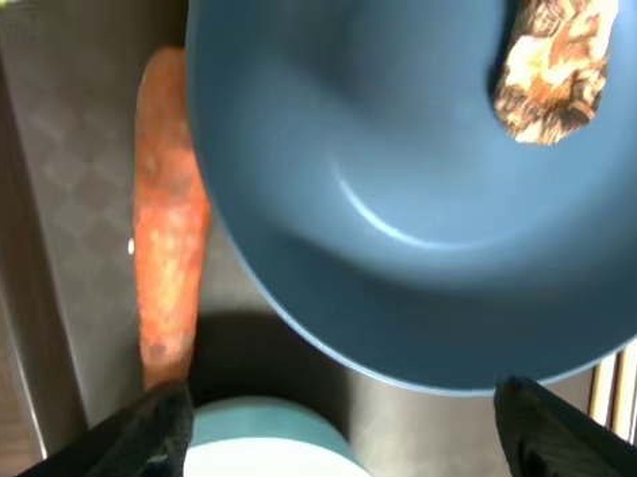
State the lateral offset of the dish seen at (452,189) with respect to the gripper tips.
Right by 0.046 meters.

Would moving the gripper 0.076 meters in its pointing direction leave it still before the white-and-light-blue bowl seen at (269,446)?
No.

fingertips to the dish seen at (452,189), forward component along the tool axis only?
Approximately 0.107 meters.

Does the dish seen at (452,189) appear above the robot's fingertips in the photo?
Yes.

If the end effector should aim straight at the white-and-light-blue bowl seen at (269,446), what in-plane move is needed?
Left by 0.026 meters / down by 0.059 meters.

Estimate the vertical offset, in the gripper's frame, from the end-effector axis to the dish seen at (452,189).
Up by 0.010 meters.

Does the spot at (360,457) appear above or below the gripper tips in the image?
Below.

